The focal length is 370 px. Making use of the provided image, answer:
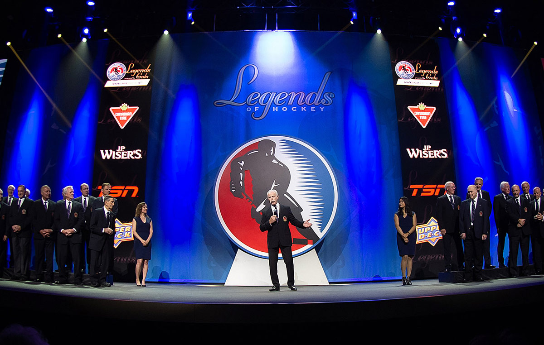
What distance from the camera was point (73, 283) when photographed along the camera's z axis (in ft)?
19.9

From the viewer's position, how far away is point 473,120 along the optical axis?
310 inches

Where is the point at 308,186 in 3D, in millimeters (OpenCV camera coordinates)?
(722, 273, 7223)

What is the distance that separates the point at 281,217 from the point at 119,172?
384 cm

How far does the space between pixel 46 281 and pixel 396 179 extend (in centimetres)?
669

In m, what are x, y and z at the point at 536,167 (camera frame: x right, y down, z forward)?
(5.97, -0.11, 8.23)

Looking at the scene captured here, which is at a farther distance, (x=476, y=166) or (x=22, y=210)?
(x=476, y=166)

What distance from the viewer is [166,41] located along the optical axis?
310 inches

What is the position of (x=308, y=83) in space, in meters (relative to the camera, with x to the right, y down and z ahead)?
(0.77, -1.86, 7.62)

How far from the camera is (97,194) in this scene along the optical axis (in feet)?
24.4

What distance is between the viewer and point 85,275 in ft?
19.6

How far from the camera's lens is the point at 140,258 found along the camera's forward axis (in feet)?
20.0

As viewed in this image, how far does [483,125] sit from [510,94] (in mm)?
1220

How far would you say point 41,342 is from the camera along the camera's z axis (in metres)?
1.42

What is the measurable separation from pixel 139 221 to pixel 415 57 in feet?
21.5

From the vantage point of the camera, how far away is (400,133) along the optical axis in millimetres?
7531

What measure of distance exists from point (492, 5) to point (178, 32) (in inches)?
265

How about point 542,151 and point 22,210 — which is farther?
point 542,151

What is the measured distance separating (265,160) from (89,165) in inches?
145

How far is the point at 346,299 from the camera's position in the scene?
4059 millimetres
